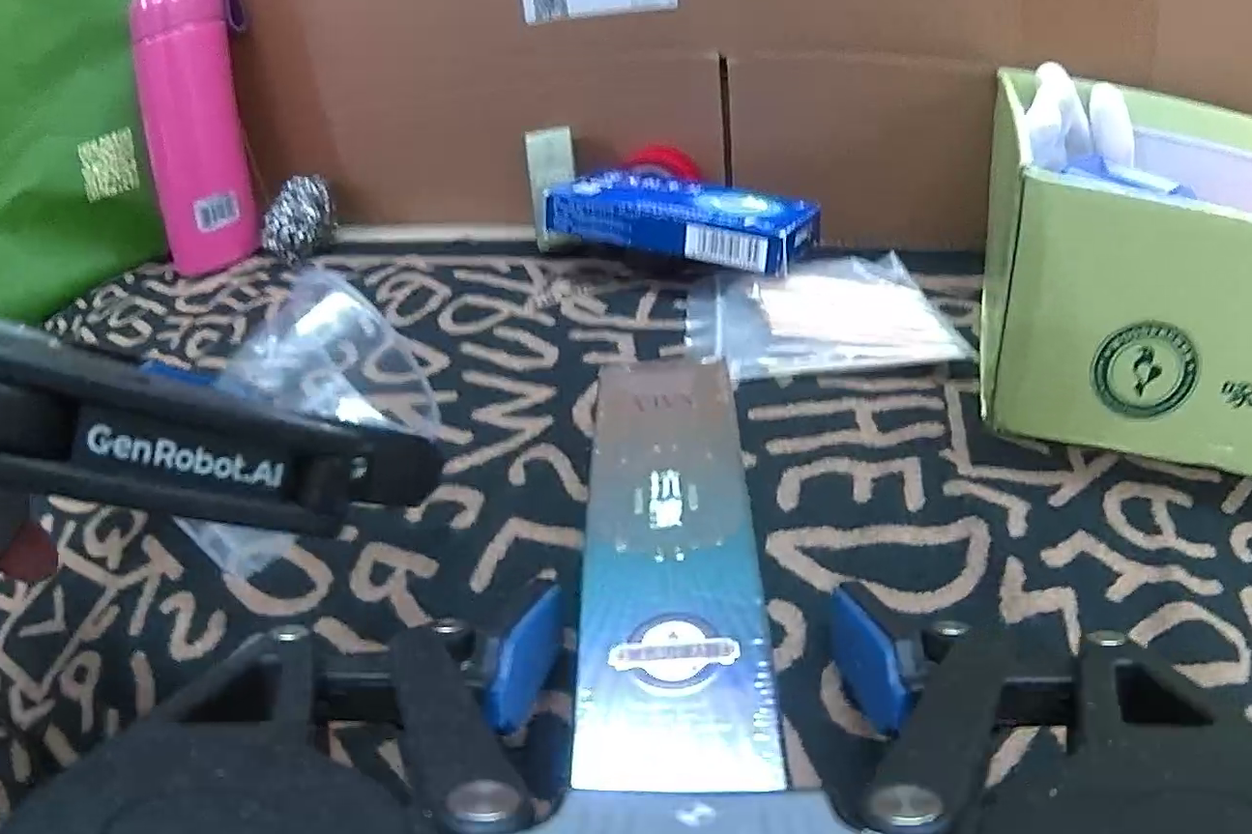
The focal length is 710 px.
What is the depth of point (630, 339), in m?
0.270
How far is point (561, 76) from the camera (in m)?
0.329
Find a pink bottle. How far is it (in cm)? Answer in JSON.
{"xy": [189, 113], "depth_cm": 31.3}
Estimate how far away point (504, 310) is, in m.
0.293
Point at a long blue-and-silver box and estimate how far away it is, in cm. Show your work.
Location: (678, 567)
Edges: (582, 576), (760, 576)
Apparent size = 760 - 582 = 178 px
Physical size ≈ 3.2 cm
Distance = focal length · physical size / apparent size = 710 · 3.2 / 178 = 12.8 cm
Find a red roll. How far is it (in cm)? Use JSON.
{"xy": [663, 161], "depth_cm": 34.1}
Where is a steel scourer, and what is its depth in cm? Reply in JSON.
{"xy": [301, 210], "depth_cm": 35.5}
